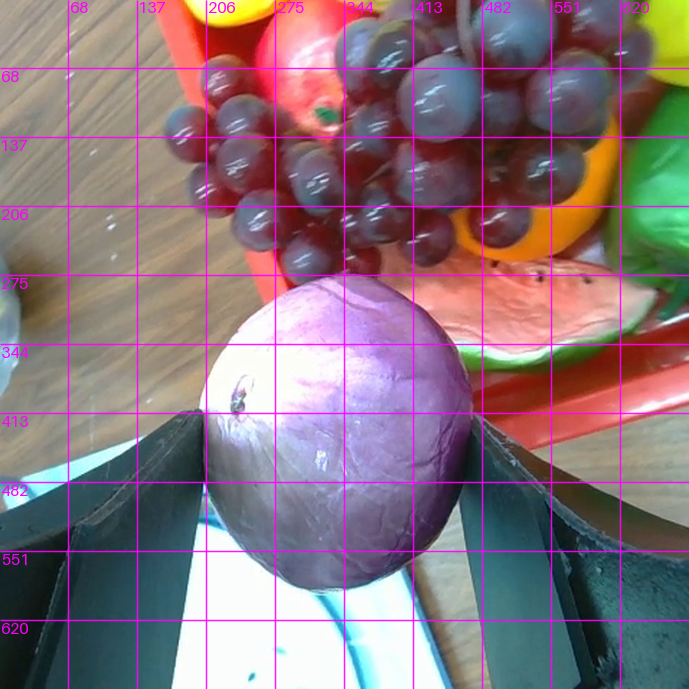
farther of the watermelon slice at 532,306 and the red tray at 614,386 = the watermelon slice
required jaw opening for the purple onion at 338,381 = 0.066 metres
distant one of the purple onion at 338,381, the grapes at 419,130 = the grapes
